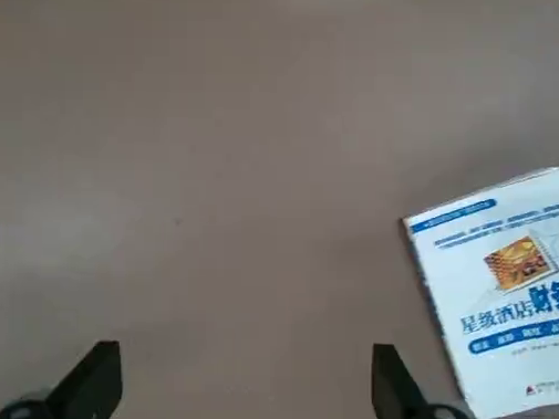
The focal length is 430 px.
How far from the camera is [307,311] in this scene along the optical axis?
473mm

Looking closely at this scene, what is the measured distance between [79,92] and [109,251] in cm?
17.6

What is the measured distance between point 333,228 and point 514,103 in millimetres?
241

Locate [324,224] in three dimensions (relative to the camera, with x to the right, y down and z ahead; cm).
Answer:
(4.9, 1.7, 47.0)

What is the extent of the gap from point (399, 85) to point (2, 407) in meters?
0.564

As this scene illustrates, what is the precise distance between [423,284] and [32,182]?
44.2cm

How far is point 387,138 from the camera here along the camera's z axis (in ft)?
1.540

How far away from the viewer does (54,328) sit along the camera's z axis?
46.7cm

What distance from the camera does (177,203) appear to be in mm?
466

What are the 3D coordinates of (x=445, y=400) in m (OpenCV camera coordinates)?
(0.186, 0.215, 0.480)

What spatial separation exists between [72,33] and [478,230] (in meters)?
0.477

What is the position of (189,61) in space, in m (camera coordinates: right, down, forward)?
(-0.097, -0.160, 0.461)

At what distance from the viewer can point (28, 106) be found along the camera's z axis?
0.457 metres

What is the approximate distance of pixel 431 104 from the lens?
470 millimetres

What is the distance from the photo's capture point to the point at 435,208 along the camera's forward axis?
1.481ft

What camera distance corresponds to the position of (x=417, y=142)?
470mm

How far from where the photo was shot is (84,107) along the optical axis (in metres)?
0.459

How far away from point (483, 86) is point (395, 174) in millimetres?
136
